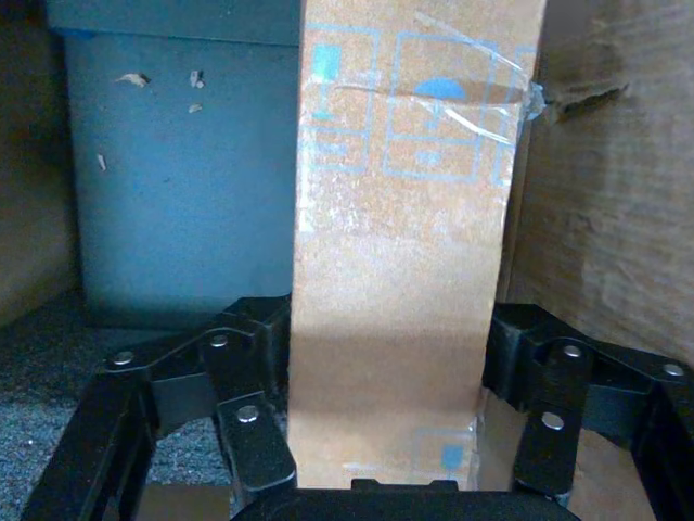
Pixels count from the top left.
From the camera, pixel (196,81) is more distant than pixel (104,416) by 18 cm.
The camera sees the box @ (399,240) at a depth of 12 cm.
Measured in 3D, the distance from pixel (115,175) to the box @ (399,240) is 23 cm.
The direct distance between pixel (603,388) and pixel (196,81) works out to 26 cm.
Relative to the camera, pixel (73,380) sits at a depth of 24 cm.
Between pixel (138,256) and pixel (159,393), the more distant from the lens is pixel (138,256).
